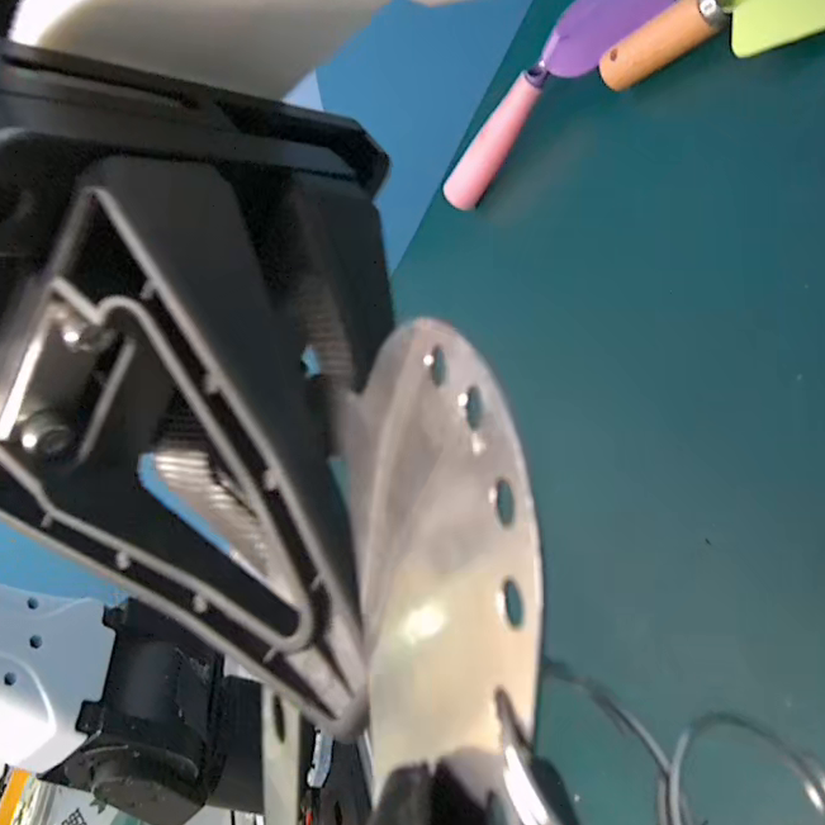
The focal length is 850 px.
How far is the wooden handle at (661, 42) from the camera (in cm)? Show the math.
Actual span ~ 6.5 cm
Opposite edges: (606, 83), (704, 12)
Span in the image = sqrt((704 - 606)**2 + (83 - 12)**2) = 121 px
Depth = focal length * actual span / span in the image = 850 * 6.5 / 121 = 45.7 cm
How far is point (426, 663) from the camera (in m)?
0.105
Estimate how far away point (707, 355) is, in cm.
35.1
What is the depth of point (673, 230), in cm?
40.2
